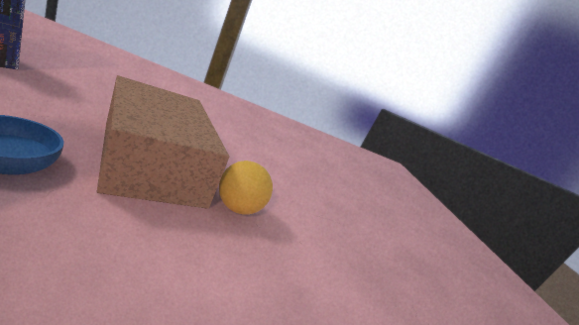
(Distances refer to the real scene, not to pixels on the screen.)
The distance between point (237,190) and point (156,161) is 6.1 cm.
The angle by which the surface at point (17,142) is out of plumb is 90 degrees.
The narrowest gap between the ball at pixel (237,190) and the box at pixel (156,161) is 0.4 cm.
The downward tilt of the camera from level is 18 degrees.
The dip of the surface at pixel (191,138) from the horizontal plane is 0 degrees.
